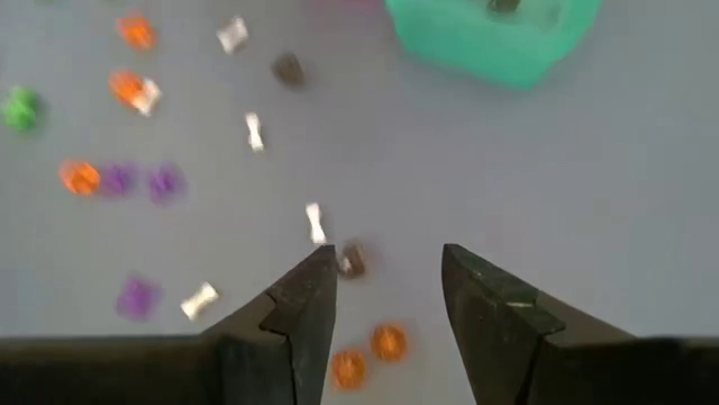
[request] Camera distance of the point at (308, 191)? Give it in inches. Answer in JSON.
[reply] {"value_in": 10.2}
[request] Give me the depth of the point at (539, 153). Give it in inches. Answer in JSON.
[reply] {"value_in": 9.5}
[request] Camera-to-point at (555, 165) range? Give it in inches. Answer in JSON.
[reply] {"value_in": 9.4}
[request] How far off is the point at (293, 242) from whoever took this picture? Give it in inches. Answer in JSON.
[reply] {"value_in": 9.9}
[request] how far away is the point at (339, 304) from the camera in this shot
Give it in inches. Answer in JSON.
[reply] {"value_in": 9.4}
